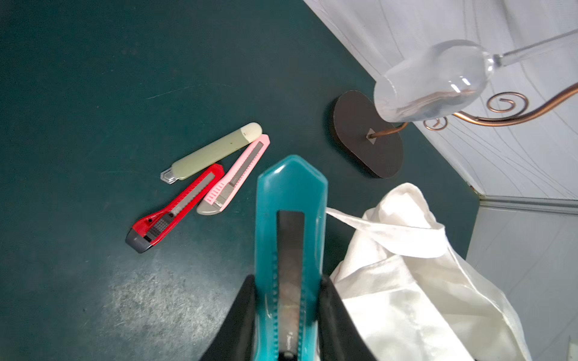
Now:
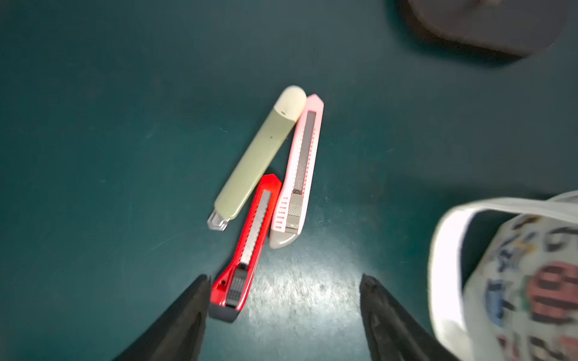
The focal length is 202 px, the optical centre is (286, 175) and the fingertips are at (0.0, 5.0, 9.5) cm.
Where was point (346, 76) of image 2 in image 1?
[288, 136]
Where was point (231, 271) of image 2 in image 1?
[160, 215]
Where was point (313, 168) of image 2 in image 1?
[247, 175]
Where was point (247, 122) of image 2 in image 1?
[219, 127]
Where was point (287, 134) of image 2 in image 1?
[241, 147]
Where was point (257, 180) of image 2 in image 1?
[209, 164]
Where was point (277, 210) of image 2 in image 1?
[213, 189]
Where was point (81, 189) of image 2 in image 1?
[76, 103]
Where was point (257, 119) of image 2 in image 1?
[227, 129]
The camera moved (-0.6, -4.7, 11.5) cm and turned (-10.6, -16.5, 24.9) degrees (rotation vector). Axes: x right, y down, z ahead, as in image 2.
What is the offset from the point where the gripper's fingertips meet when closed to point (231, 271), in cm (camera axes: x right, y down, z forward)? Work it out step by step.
In image 1: (160, 215)
Lens distortion: small
Corrected for the turn = (160, 215) rotated by (10.6, 16.5, -24.9) degrees = (248, 207)
Shift in y = 207 - 271 = -64 px
Pixels from centre = 207 - 175 = 32 px
Depth = (focal length * move down - pixels from centre * move ahead) / shift = (202 * (-4.7) - 32 * 11.5) / (-64) = (-949.4 - 368) / (-64) = -1317.4 / (-64) = 20.6 cm
Right of the camera ~ -5.6 cm
Down from the camera ~ 9.2 cm
From the fingertips = (right, down, depth) - fingertips = (-5.6, 9.2, 20.6) - (0.0, 5.0, 9.5) = (-5.6, 4.2, 11.1) cm
If I closed now, would that point be between the fingertips? no
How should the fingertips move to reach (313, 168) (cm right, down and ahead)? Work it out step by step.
In image 1: (247, 175)
Lens distortion: small
Corrected for the turn = (247, 175) rotated by (10.6, 16.5, -24.9) degrees = (299, 142)
Shift in y = 142 - 168 = -26 px
Pixels from centre = 142 - 175 = -33 px
Depth = (focal length * move down - pixels from centre * move ahead) / shift = (202 * (-4.7) - (-33) * 11.5) / (-26) = (-949.4 - (-379.5)) / (-26) = -569.9 / (-26) = 21.9 cm
Right of the camera = (x - centre x) * depth / focal length = (313 - 286) * 21.9 / 202 = 2.9 cm
Down from the camera = (y - centre y) * depth / focal length = (168 - 175) * 21.9 / 202 = -0.8 cm
From the fingertips = (right, down, depth) - fingertips = (2.9, -0.8, 21.9) - (0.0, 5.0, 9.5) = (2.9, -5.8, 12.4) cm
If I closed now, would that point be between the fingertips? no
